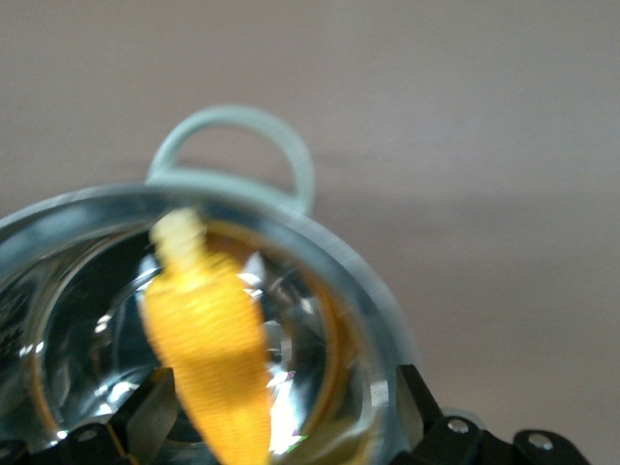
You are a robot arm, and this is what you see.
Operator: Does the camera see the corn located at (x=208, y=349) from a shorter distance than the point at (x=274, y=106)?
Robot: yes
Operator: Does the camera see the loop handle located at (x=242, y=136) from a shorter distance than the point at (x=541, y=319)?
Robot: yes
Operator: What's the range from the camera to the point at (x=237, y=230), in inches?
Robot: 7.2 inches
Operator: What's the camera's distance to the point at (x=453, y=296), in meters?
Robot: 0.327 meters
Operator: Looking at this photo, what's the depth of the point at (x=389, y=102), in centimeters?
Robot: 29.5 centimeters
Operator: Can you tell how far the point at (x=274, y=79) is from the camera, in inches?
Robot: 11.0 inches
